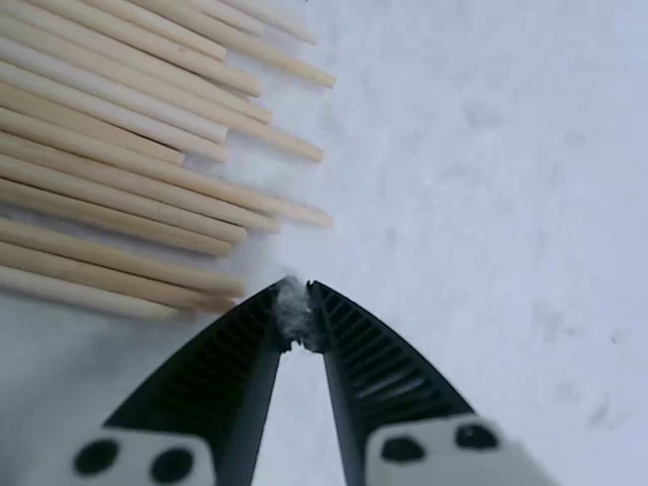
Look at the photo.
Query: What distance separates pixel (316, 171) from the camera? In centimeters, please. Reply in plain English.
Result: In camera coordinates, pixel (316, 171) has a depth of 15.2 cm.
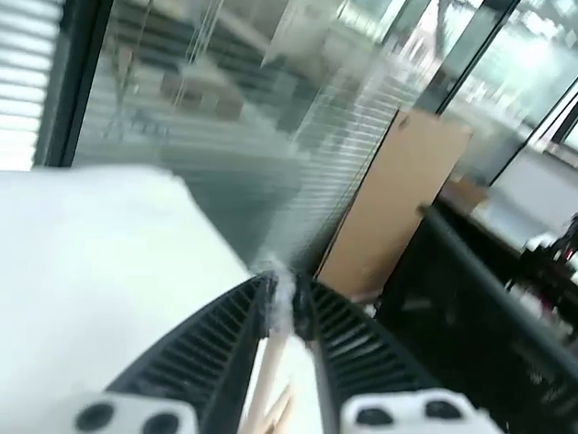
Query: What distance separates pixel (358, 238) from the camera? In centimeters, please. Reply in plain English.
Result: In camera coordinates, pixel (358, 238) has a depth of 124.6 cm.
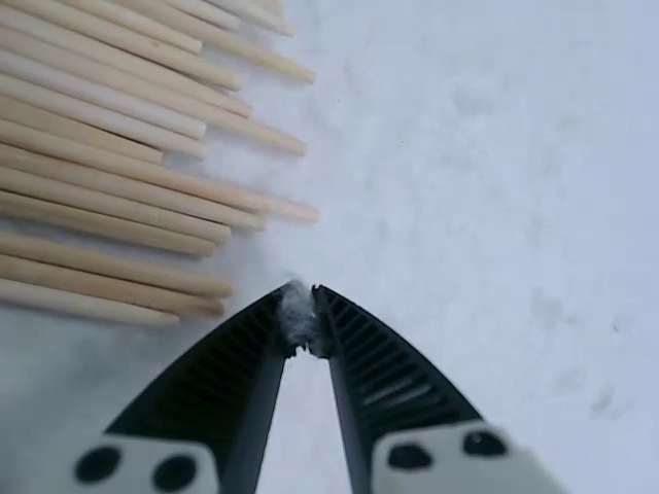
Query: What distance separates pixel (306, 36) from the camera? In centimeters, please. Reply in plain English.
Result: In camera coordinates, pixel (306, 36) has a depth of 16.1 cm.
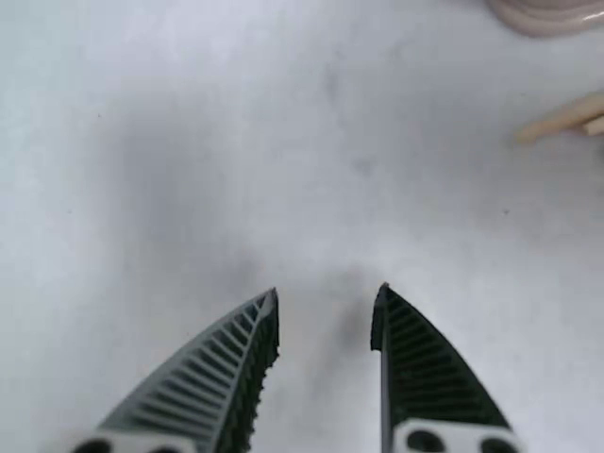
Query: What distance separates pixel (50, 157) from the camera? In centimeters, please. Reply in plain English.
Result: In camera coordinates, pixel (50, 157) has a depth of 22.3 cm.
